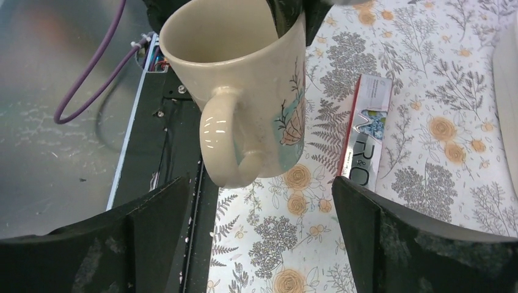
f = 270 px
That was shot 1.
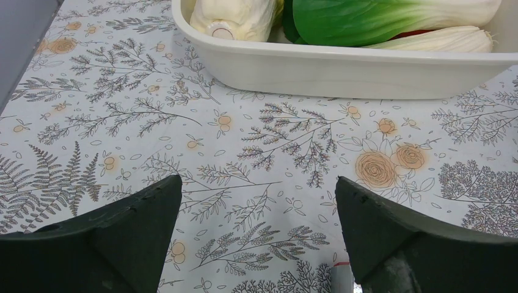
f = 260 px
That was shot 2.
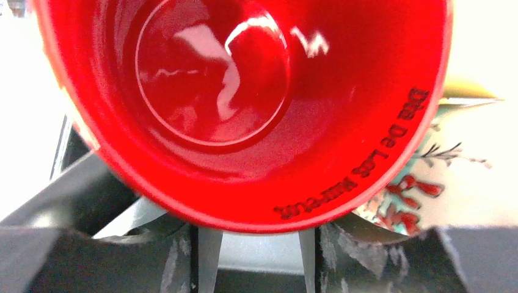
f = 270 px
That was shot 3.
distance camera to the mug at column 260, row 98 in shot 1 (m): 0.161
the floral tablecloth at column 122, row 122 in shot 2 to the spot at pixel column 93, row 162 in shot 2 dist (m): 0.049
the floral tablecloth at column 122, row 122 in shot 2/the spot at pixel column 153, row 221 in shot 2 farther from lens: floral tablecloth at column 122, row 122 in shot 2
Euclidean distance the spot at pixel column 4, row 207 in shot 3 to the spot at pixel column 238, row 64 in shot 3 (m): 0.147
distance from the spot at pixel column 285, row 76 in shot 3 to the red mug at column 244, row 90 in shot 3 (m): 0.019
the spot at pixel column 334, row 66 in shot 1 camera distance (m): 0.452
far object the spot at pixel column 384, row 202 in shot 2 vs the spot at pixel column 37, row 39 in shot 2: spot at pixel column 37, row 39 in shot 2
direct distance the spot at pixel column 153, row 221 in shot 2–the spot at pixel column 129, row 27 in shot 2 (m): 0.326
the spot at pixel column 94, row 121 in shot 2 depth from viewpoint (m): 0.270
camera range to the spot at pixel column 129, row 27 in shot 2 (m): 0.343
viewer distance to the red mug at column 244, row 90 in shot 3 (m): 0.115
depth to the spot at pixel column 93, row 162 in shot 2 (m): 0.246
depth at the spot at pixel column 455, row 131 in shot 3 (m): 0.105
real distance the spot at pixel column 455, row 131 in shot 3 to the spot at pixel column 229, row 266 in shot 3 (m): 0.164
